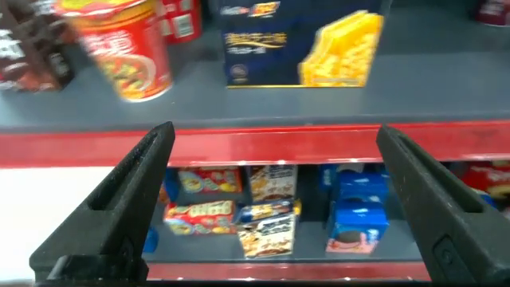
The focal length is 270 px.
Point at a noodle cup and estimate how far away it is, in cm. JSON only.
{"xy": [115, 24], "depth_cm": 23.6}
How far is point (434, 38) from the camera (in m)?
0.38
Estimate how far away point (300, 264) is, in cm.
56.9
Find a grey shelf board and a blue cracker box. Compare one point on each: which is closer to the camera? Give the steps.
Grey shelf board: at (438, 80), depth ≈ 30.6 cm
Blue cracker box: at (300, 43), depth ≈ 26.6 cm
Depths: 26.6 < 30.6
Closer to the camera: blue cracker box
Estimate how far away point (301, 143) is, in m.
0.27
